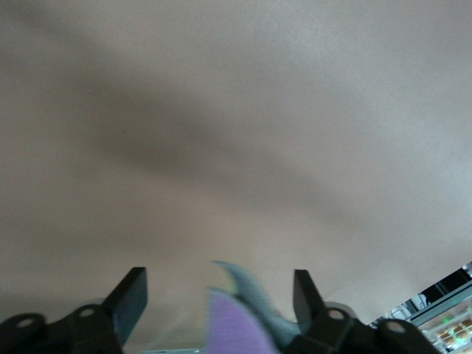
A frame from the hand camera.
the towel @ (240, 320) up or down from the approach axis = down
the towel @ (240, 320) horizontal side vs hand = right
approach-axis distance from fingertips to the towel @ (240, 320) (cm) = 5.0
